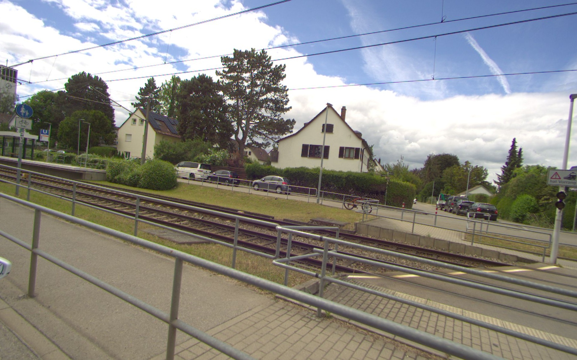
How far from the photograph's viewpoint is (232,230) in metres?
10.3

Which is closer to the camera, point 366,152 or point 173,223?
point 173,223

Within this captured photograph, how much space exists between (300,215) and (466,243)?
295 inches

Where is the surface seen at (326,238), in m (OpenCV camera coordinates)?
(1.28, 1.70, 10.47)

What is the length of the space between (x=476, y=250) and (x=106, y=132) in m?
58.0

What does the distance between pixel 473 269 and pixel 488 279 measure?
788mm

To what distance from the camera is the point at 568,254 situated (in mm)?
11298

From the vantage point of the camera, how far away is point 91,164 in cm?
2554

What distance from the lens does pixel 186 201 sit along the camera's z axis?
17415mm

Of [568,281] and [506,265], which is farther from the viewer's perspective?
[506,265]

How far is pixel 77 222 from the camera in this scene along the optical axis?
7.05 m

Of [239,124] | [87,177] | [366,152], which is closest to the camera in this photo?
[87,177]

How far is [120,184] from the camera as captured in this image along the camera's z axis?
25.1 m

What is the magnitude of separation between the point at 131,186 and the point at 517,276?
2517cm

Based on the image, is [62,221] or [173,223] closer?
[62,221]

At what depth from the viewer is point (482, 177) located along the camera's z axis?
5815 centimetres

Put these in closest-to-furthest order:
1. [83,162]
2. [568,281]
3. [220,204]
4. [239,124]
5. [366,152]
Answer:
[568,281]
[220,204]
[83,162]
[366,152]
[239,124]

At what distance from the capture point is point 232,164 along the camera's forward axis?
33115 millimetres

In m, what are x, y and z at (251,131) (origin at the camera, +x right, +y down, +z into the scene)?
(-7.40, -10.67, 58.14)

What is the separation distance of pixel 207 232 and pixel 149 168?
1678cm

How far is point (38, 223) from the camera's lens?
6.25 metres

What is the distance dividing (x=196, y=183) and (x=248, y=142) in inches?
1259

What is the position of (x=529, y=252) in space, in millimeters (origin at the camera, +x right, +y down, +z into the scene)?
(9082, 2336, 11239)
